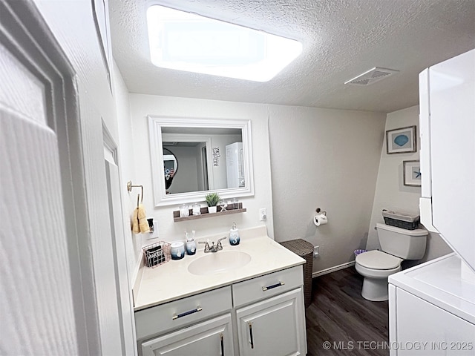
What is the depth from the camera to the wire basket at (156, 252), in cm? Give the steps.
Edges: (142, 254), (170, 254)
True span across the view ≈ 20.0 cm
Span in pixels = 170 - 142 = 28 px
Focal length ≈ 210 px
Distance from the camera = focal length · true span / span in pixels = 210 · 20.0 / 28 = 150.0 cm
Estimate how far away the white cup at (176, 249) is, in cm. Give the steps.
Edges: (177, 241), (177, 260)
True span across the view ≈ 14.5 cm
Span in pixels = 260 - 241 = 19 px
Distance from the camera = focal length · true span / span in pixels = 210 · 14.5 / 19 = 160.3 cm
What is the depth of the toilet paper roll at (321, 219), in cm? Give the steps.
Edges: (313, 220), (327, 220)
True span across the view ≈ 16.3 cm
Span in pixels = 327 - 313 = 14 px
Distance from the camera = focal length · true span / span in pixels = 210 · 16.3 / 14 = 244.5 cm
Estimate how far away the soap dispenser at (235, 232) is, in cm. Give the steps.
Edges: (233, 223), (235, 245)
True span across the view ≈ 20.0 cm
Span in pixels = √((235 - 233)² + (245 - 223)²) = 22 px
Distance from the camera = focal length · true span / span in pixels = 210 · 20.0 / 22 = 190.9 cm
